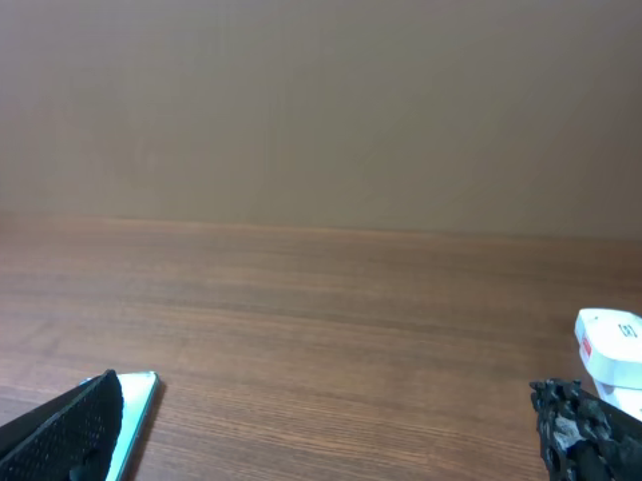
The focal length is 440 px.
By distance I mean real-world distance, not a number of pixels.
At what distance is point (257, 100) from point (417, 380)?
0.43 metres

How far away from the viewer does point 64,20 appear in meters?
0.62

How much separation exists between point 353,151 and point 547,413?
532mm

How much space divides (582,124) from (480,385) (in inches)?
14.15

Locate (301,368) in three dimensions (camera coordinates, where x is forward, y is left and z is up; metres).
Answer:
(0.381, 0.017, -0.112)

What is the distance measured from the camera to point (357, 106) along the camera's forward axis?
0.57m

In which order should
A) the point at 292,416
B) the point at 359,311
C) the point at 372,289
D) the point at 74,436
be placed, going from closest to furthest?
the point at 74,436 < the point at 292,416 < the point at 359,311 < the point at 372,289

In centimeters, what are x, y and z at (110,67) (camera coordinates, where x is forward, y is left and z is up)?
(63.4, 30.6, 25.2)

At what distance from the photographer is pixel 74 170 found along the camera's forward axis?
2.393 feet

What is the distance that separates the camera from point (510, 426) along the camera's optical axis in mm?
310

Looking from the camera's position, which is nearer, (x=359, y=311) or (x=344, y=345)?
(x=344, y=345)

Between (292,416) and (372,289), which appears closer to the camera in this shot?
(292,416)

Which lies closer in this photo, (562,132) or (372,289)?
(372,289)

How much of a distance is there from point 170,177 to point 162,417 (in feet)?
1.43

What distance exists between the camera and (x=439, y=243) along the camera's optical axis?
1.921 ft

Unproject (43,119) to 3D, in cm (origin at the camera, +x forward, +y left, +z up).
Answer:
(70.1, 44.5, 19.4)

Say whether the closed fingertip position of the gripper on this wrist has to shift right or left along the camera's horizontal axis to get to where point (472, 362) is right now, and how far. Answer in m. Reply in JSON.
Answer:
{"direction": "right", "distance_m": 0.130}

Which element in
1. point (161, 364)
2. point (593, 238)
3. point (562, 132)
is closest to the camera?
point (161, 364)

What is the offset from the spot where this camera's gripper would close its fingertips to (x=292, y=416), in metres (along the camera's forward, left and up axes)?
(0.238, 0.024, -0.100)

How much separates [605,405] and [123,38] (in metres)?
0.70

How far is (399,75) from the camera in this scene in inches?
21.34

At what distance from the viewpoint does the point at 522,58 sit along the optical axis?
50.0cm

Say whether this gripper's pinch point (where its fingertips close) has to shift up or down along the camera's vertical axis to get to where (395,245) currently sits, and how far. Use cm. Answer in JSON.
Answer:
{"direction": "up", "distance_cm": 2.8}

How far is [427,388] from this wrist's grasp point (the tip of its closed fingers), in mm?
281

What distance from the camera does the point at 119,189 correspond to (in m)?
0.72

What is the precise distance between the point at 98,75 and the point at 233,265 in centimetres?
35.9

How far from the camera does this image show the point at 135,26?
598 millimetres
